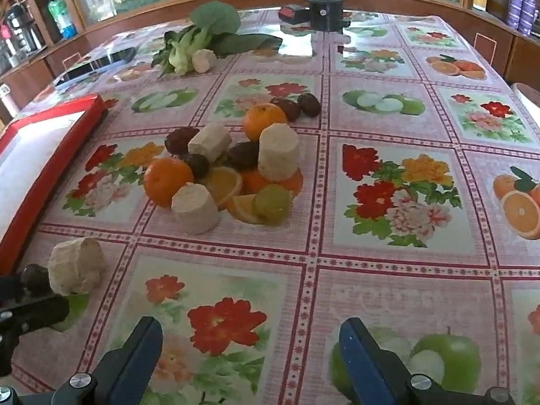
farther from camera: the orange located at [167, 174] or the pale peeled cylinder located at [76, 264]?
The orange lies farther out.
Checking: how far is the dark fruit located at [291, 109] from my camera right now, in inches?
Looks like 9.3 in.
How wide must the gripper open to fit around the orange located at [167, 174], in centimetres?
About 3.4 cm.
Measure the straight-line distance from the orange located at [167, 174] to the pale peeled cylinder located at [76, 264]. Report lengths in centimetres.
About 8.2 cm, straight-line.
